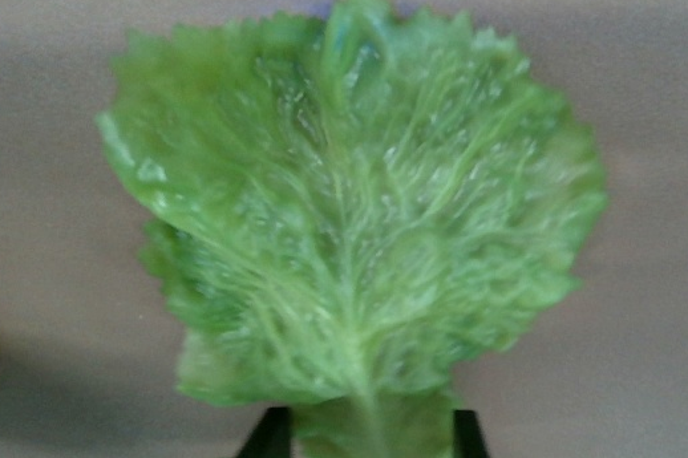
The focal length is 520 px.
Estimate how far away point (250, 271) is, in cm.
11.7
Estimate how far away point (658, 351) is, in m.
0.163
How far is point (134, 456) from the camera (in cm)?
17.5
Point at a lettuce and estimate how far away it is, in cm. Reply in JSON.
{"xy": [365, 185], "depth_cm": 11.1}
